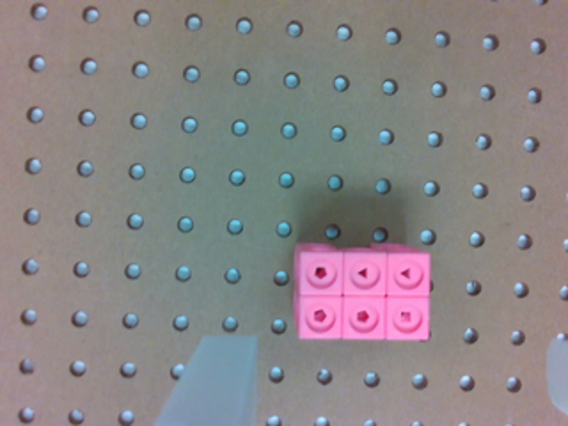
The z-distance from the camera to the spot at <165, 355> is 28.1 cm.
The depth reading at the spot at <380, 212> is 28.3 cm.
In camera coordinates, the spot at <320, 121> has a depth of 27.9 cm.
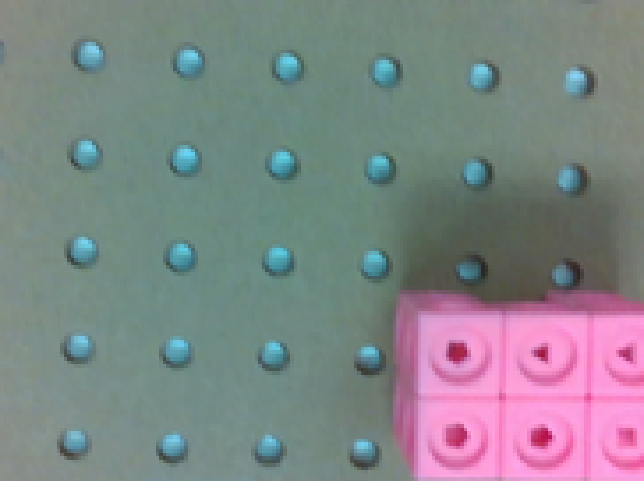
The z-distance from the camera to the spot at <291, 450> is 28.5 cm.
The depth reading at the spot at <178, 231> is 27.9 cm.
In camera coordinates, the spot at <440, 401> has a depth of 24.6 cm.
